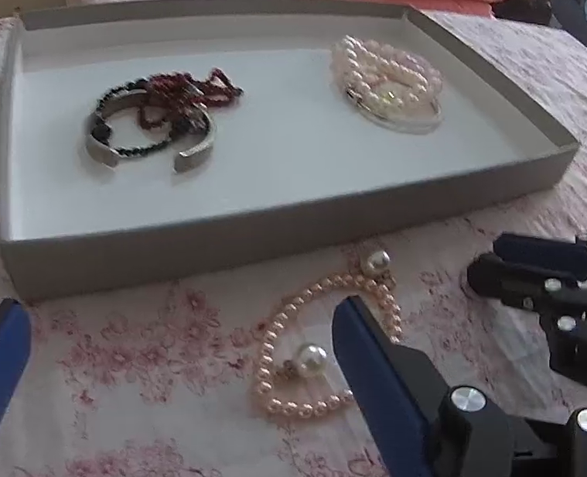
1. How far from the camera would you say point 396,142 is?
Around 27.8cm.
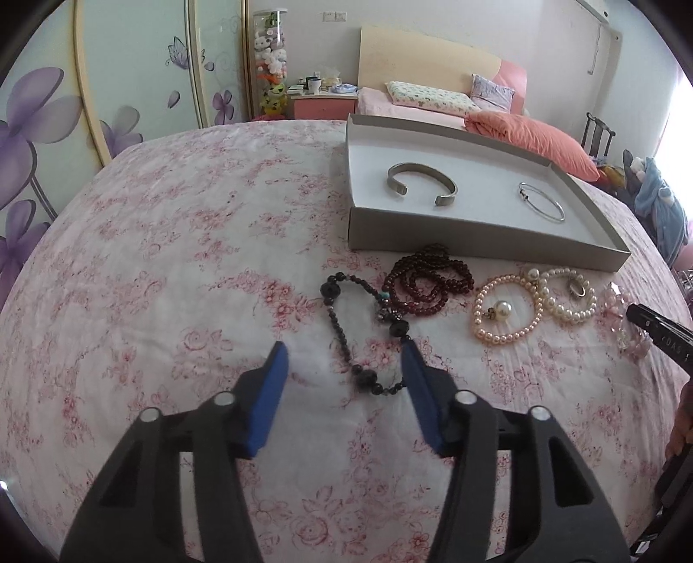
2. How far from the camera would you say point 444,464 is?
Around 9.7cm.
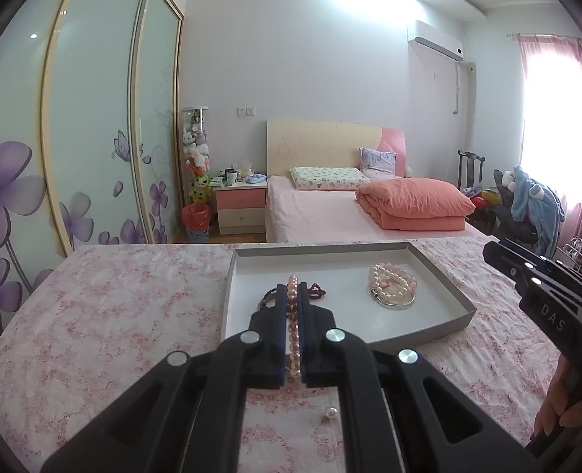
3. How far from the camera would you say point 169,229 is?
Around 186.3cm.
